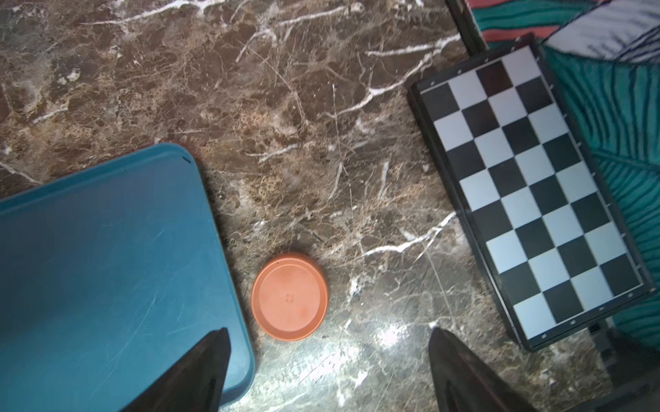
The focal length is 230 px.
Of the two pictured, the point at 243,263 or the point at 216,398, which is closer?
the point at 216,398

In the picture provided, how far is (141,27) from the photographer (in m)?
0.280

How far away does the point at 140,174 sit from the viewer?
259 millimetres

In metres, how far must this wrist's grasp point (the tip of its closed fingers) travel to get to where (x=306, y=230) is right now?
0.171

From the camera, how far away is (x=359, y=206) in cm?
26.5

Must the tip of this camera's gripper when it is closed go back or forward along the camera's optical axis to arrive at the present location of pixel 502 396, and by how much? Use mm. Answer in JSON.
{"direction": "back", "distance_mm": 34}

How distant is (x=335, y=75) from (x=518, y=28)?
22.6 centimetres

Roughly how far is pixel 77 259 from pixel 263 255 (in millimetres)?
199

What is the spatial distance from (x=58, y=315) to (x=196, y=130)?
234mm

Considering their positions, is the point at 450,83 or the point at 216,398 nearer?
the point at 216,398

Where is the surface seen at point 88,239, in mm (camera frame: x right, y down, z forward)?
(-260, 28, 251)

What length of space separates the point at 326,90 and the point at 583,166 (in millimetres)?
287

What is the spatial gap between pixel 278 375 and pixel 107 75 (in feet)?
1.247

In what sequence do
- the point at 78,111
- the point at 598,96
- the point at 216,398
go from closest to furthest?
the point at 216,398 < the point at 598,96 < the point at 78,111

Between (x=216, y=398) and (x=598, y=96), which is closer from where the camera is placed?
(x=216, y=398)

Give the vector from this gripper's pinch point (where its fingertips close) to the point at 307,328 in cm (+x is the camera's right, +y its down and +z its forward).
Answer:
(-2.0, 6.0, 14.0)

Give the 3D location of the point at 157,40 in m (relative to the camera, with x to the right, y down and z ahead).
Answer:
(-0.204, -0.193, 0.279)

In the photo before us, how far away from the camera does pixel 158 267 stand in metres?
0.249

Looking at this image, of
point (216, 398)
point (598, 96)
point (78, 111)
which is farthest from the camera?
point (78, 111)

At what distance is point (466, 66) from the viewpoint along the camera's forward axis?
0.249 metres

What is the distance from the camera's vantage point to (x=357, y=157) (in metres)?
0.269

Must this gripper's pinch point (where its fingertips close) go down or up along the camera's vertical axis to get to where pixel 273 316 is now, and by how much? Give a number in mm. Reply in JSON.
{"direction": "down", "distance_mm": 49}

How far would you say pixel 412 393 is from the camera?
24.9 centimetres

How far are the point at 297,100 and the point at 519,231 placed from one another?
0.274 m

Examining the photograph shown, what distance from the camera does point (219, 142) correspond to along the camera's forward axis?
0.881ft

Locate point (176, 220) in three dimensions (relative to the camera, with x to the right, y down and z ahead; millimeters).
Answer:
(-165, 9, 254)

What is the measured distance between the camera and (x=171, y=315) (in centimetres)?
24.5
